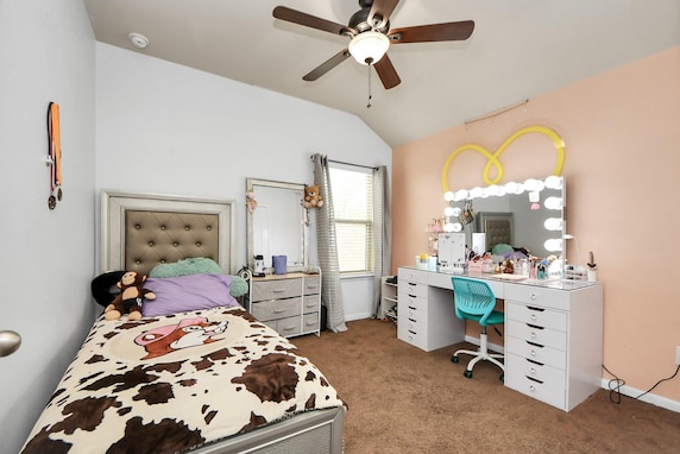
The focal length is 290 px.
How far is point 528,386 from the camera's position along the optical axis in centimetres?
217

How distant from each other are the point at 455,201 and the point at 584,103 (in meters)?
1.34

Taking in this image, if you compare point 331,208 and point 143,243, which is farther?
point 331,208

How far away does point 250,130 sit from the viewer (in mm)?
3217

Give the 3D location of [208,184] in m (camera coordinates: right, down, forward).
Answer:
(-1.34, -0.43, 2.94)

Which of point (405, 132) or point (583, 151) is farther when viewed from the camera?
point (405, 132)

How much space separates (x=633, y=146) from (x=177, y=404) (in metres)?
3.20

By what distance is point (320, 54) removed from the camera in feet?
8.96

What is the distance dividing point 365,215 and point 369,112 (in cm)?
133

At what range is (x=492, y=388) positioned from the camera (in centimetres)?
226

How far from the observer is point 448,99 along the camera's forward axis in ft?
10.4

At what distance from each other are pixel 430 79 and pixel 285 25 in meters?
1.49

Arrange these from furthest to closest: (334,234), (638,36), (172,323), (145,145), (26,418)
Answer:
(334,234) → (145,145) → (638,36) → (172,323) → (26,418)

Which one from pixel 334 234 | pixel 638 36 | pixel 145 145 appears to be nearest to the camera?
pixel 638 36

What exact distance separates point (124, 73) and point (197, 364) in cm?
272

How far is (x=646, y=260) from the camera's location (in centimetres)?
217

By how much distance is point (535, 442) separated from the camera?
168cm

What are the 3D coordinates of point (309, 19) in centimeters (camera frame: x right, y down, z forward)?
(-18, -116, 168)

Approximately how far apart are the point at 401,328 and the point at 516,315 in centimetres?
124

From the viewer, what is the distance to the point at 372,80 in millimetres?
3127

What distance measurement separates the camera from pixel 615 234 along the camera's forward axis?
2311mm

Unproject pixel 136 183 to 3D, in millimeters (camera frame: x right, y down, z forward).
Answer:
(-1848, -389, 2581)

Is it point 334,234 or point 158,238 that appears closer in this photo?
point 158,238
